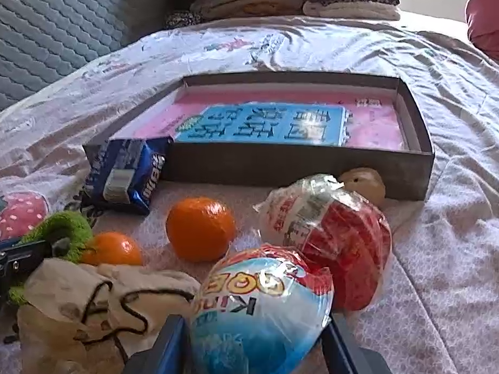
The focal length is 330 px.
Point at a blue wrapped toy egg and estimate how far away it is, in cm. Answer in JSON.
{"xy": [260, 322], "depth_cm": 9.2}
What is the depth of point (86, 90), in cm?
54.6
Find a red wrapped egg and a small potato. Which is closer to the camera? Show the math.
Red wrapped egg: at (330, 231), depth: about 14.6 cm
Small potato: at (362, 182), depth: about 20.3 cm
Compare the depths: 14.6 < 20.3
Closer to the camera: red wrapped egg
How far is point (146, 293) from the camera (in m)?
0.127
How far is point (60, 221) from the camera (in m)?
0.201
